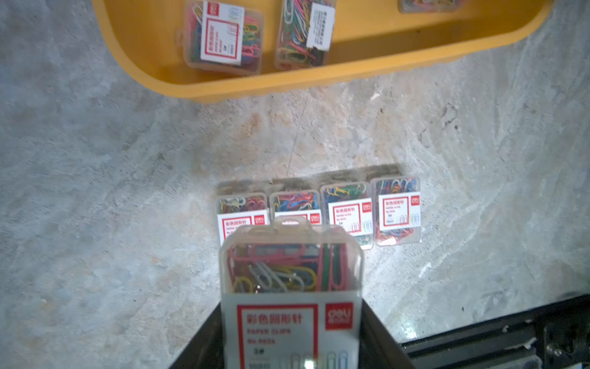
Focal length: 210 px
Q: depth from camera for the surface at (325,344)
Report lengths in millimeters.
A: Around 76mm
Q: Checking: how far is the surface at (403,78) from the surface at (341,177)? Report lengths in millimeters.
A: Around 125mm
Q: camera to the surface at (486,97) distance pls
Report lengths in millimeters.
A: Around 245mm
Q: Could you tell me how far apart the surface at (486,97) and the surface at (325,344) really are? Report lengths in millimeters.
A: Around 318mm
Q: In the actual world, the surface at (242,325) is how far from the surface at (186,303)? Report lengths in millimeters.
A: Around 199mm
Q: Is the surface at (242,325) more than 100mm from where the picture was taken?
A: No
